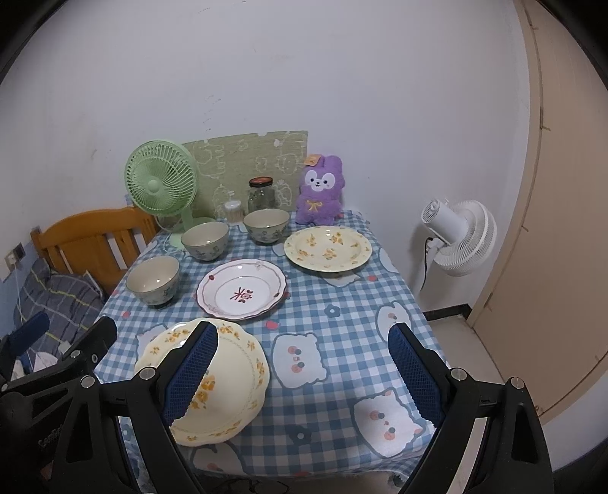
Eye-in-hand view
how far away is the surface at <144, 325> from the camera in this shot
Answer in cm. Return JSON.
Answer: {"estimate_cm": 37.9}
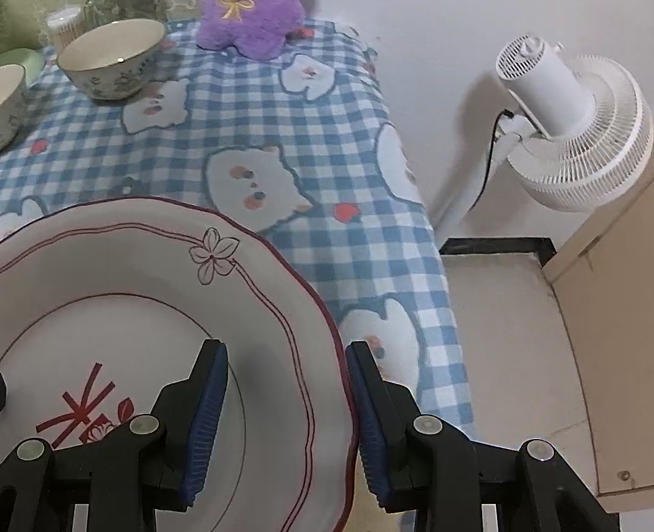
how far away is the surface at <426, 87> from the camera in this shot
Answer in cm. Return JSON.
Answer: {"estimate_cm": 63.7}
